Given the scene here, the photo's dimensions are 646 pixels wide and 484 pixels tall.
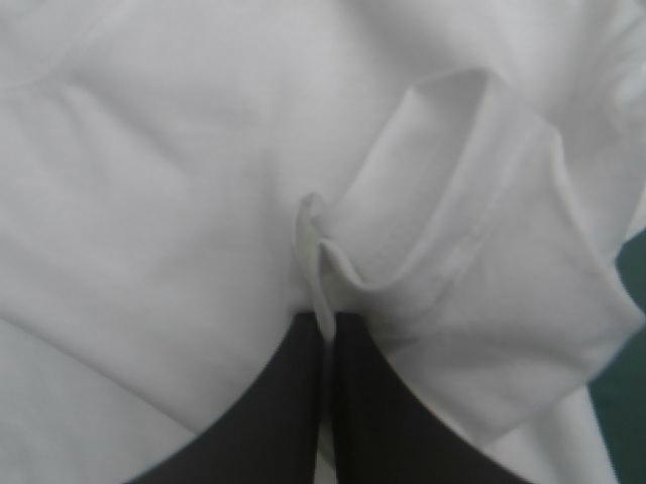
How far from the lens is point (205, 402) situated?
0.512 ft

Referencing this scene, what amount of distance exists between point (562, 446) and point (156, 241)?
134 millimetres

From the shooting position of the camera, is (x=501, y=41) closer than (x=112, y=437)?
Yes

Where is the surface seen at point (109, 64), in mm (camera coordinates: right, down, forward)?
(-64, -47, 152)

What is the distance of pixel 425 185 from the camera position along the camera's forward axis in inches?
5.41

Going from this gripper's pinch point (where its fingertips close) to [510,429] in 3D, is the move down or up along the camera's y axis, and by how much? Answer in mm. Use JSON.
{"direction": "down", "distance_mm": 25}

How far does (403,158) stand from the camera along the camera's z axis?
0.464ft

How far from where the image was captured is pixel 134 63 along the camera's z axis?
0.15m

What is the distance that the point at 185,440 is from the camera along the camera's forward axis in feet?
0.55

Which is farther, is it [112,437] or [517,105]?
[112,437]

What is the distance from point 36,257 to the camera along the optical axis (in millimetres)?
164

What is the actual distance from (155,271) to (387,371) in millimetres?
93

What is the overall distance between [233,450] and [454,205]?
0.09 metres

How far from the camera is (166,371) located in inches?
6.19

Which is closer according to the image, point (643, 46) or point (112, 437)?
point (643, 46)

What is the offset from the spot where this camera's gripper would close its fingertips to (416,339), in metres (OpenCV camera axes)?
(0.024, 0.001, 0.013)

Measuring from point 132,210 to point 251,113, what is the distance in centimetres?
4.9

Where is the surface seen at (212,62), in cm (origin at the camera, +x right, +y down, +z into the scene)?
(-3.2, -4.6, 14.7)

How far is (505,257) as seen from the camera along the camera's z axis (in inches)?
5.27

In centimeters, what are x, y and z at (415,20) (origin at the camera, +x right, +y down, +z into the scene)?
(2.5, -5.3, 13.5)

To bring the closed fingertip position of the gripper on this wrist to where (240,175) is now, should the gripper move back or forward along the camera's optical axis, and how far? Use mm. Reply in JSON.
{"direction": "forward", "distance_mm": 27}

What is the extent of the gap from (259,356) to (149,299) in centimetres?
3.9

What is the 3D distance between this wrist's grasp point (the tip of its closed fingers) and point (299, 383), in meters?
0.04

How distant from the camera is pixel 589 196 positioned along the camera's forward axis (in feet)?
0.43

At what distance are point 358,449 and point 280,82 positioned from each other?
4.22 inches
